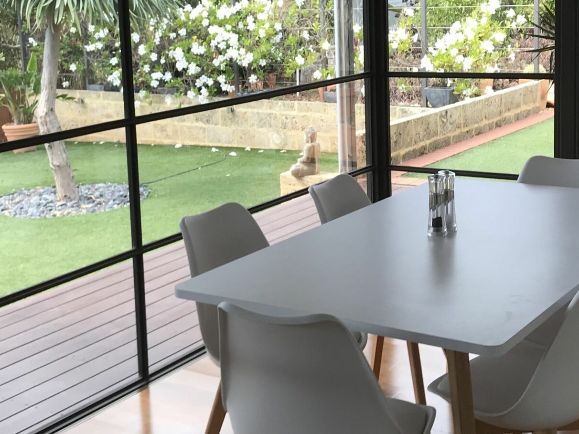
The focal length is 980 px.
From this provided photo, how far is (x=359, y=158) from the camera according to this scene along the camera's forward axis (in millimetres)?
6045

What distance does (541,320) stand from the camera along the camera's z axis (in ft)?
8.23

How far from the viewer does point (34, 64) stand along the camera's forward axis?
371 centimetres

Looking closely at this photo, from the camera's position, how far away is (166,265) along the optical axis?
4527 millimetres

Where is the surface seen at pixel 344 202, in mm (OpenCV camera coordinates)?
(224, -62, 4003)

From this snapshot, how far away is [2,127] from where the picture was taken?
143 inches

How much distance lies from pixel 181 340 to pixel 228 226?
4.40 feet

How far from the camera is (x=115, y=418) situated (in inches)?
159

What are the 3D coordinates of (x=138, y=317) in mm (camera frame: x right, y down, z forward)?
(-663, 438, 4332)

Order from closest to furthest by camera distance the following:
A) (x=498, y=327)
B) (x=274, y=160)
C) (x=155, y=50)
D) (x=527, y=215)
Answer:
(x=498, y=327), (x=527, y=215), (x=155, y=50), (x=274, y=160)

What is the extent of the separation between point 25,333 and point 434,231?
1655 mm

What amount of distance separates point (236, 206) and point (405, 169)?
2.73 metres

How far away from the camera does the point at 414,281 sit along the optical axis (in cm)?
284

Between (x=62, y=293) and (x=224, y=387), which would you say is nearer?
(x=224, y=387)

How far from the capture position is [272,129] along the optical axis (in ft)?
16.9

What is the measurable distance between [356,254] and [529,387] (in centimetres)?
78

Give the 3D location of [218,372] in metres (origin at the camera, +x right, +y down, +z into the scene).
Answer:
(-0.33, 0.71, 4.55)

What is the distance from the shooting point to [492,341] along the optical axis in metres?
2.32

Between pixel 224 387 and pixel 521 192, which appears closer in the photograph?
pixel 224 387

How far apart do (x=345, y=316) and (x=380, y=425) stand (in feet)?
0.99

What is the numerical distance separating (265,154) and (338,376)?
2868 mm

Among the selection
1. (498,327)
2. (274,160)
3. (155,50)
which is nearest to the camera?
(498,327)

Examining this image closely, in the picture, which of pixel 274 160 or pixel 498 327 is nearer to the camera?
pixel 498 327
